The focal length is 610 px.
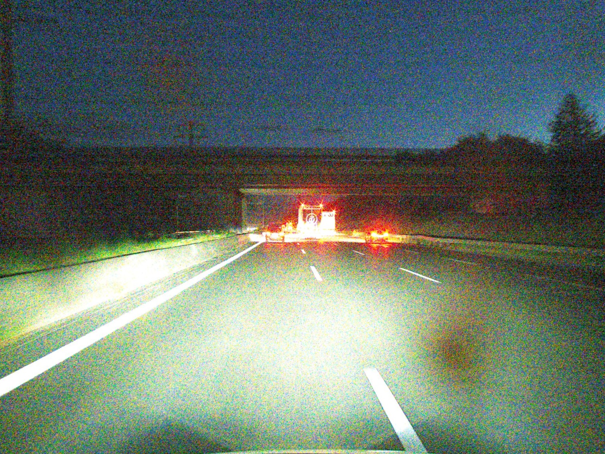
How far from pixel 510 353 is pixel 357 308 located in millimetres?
4514

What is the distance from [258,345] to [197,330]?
1.69 metres

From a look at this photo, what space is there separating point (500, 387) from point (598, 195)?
127 ft

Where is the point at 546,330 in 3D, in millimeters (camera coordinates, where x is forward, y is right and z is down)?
(9534, 3789, 1529)

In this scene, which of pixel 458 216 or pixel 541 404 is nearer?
pixel 541 404

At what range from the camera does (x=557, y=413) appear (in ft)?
17.2

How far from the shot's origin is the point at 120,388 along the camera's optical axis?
5901 millimetres

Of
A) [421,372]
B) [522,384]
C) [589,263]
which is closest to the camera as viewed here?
[522,384]

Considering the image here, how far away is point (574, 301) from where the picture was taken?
43.4 feet

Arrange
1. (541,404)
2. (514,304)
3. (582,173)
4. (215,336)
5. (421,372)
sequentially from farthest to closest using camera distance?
(582,173), (514,304), (215,336), (421,372), (541,404)

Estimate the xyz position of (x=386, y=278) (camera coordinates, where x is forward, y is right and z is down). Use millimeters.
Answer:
(18956, 2606, 1523)

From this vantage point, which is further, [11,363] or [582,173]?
[582,173]

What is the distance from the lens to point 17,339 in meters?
8.21

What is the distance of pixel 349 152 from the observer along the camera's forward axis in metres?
48.3

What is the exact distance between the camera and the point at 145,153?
47.7 metres

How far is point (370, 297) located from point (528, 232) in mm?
32625

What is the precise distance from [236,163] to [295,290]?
3342cm

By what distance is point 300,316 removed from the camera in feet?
35.2

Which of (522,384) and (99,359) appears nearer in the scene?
(522,384)

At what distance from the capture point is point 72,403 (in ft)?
17.7

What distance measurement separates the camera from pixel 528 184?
5268 centimetres

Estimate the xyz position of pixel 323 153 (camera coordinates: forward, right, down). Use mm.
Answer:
(48184, 1671, -5563)

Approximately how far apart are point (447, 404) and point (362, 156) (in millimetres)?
43575
